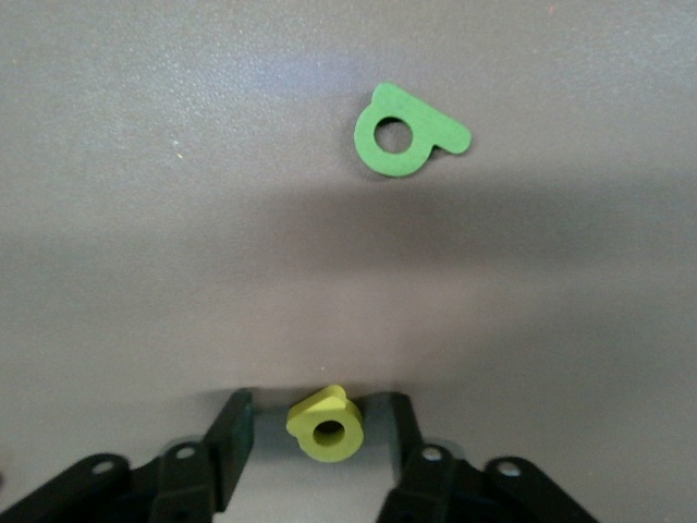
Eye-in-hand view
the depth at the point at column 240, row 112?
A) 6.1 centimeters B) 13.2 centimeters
B) 13.2 centimeters
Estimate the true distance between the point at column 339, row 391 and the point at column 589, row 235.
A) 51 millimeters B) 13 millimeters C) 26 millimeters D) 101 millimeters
D) 101 millimeters
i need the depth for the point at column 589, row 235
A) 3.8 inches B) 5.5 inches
B) 5.5 inches
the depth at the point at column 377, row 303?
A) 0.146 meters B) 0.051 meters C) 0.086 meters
A) 0.146 meters
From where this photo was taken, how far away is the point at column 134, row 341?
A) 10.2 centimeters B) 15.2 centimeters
B) 15.2 centimeters
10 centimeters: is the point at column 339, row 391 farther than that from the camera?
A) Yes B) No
A) Yes
